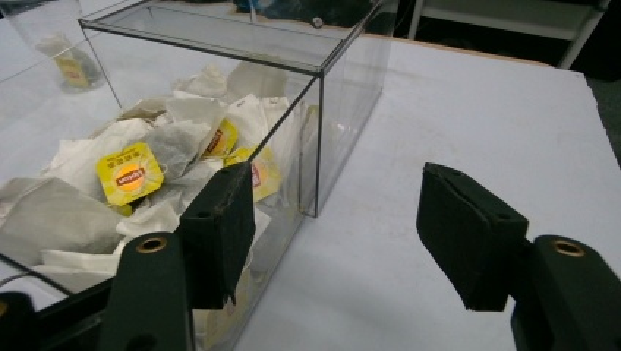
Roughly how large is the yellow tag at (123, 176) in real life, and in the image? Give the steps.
Actual size ≈ 2.7 cm
Opposite edges: (103, 185), (156, 162)
Size in pixels = √((156 − 103)² + (185 − 162)²) = 58 px
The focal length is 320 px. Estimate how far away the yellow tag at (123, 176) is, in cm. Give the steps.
Distance = focal length × actual size / size in pixels = 320 × 2.7 / 58 = 14.9 cm
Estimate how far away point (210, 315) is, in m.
0.108
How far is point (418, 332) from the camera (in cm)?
17.1
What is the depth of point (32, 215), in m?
0.134
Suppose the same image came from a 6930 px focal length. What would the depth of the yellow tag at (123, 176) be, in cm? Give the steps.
Distance = focal length × actual size / size in pixels = 6930 × 2.7 / 58 = 322.6 cm
